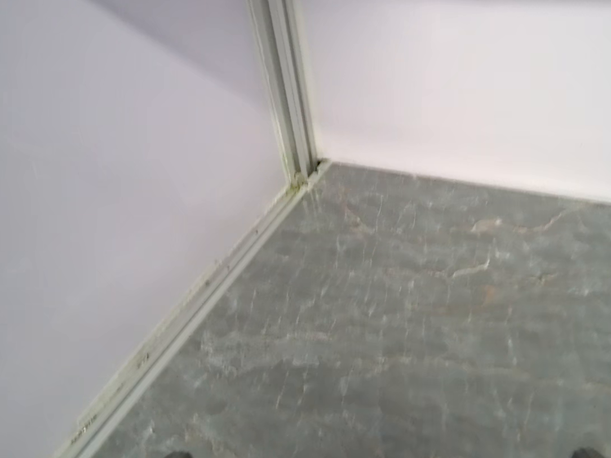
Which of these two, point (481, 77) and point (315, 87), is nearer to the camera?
point (481, 77)

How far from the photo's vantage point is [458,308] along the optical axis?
0.947 feet

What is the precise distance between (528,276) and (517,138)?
0.19 m

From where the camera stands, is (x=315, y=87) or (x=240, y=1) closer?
(x=240, y=1)

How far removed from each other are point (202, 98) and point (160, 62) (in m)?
0.05

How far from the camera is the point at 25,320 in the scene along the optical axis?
0.29m

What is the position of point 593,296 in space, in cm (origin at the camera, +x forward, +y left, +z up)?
(27.1, -23.4, -5.1)

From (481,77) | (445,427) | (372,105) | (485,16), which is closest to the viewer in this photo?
(445,427)

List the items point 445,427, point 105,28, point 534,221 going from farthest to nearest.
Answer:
point 534,221 → point 105,28 → point 445,427

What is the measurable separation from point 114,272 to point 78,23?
0.17 metres

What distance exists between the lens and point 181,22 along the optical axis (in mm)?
389

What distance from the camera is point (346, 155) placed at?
529 millimetres

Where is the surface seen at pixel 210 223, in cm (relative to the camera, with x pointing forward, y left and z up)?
(42.5, 9.5, 0.3)

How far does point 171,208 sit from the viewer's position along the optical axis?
0.39 metres

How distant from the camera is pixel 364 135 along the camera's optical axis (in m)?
0.51

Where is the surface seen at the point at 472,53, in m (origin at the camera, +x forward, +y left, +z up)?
(0.399, -0.182, 0.177)

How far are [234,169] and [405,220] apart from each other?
0.664ft

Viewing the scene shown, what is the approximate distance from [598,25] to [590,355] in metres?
0.29

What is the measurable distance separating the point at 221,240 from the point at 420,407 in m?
0.27

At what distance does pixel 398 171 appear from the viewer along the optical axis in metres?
0.47

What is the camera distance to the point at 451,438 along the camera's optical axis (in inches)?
8.52

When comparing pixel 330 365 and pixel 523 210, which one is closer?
pixel 330 365

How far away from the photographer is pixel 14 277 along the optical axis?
0.930 ft
